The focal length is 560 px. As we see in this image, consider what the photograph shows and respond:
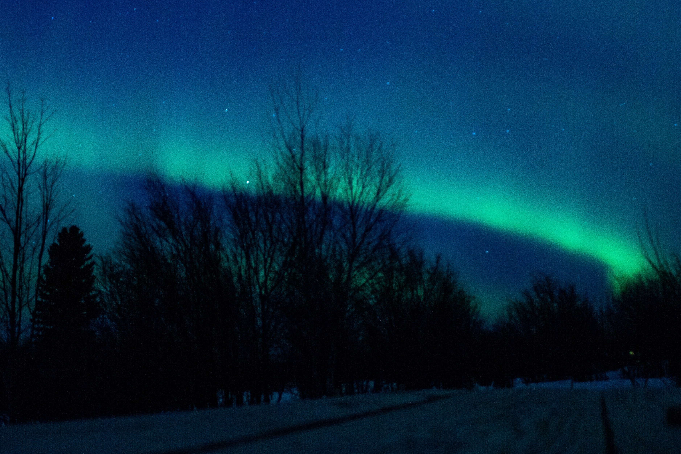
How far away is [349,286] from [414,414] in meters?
12.1

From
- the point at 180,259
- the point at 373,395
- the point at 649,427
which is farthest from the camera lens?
the point at 180,259

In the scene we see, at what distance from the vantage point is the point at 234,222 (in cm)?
1287

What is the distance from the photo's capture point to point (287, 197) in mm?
13017

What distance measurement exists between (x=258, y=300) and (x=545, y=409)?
37.9 ft

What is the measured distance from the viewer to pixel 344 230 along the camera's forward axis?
13.6 meters

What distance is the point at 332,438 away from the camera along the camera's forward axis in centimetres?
79

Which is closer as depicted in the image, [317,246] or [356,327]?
[317,246]

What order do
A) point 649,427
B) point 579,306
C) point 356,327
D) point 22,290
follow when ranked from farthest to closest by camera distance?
point 579,306 → point 356,327 → point 22,290 → point 649,427

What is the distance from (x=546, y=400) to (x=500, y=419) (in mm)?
564

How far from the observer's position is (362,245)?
13652 millimetres

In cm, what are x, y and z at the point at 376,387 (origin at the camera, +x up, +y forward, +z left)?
(-562, 1968, -125)

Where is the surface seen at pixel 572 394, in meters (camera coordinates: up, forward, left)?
(-0.53, 1.79, -0.72)

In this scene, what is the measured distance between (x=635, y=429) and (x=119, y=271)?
1575cm

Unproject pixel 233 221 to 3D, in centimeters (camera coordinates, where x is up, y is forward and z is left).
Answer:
(12, 1288, 249)

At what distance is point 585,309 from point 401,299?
30.5ft

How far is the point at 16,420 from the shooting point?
30.5 feet

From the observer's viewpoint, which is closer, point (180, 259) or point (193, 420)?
point (193, 420)

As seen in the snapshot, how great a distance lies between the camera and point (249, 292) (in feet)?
40.8

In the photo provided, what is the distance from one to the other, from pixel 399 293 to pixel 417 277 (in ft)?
7.09

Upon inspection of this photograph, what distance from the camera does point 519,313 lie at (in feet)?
97.4

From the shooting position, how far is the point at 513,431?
0.85m

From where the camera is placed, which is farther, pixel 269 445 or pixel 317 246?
pixel 317 246
